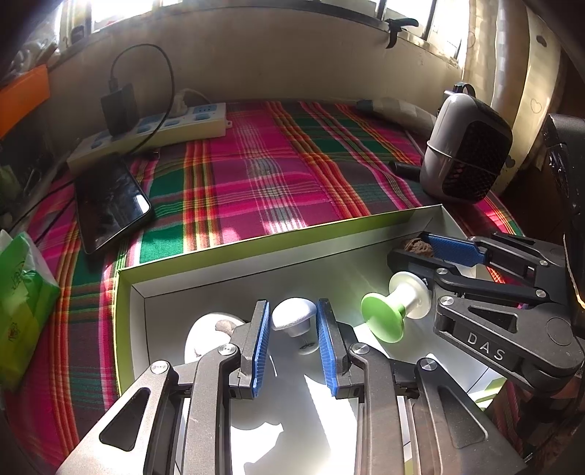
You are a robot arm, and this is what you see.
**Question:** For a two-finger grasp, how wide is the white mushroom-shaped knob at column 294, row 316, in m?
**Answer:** 0.020 m

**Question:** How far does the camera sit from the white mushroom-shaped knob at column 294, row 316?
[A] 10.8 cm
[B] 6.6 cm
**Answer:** A

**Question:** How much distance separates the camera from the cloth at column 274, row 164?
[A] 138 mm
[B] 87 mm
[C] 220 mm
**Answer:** C

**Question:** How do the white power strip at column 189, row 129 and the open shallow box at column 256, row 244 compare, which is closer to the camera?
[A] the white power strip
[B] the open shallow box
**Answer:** B

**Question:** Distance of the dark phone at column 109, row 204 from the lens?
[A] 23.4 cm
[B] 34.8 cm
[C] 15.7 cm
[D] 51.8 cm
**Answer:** C

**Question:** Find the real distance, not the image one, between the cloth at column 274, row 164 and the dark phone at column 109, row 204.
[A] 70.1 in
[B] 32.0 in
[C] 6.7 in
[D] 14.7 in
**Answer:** C

